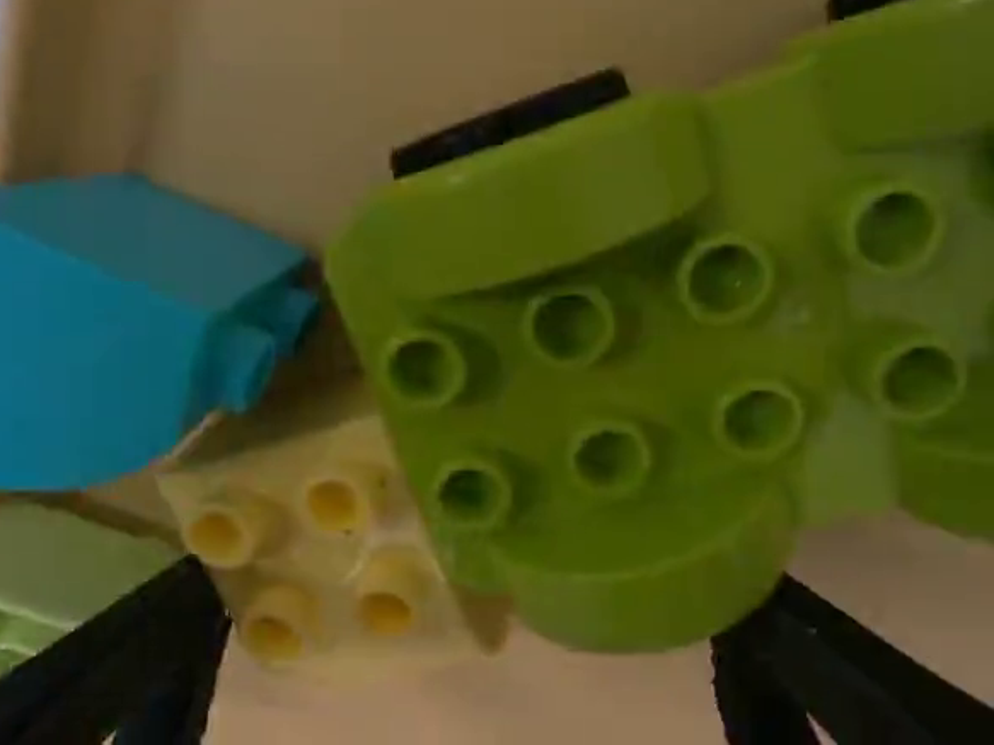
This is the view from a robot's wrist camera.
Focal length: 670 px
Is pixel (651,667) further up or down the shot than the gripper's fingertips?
down
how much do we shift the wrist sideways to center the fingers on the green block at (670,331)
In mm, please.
20 to the right
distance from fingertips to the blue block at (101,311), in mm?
60
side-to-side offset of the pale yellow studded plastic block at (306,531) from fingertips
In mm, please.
21 to the left
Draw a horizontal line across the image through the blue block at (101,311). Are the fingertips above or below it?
below
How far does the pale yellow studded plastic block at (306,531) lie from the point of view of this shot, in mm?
86
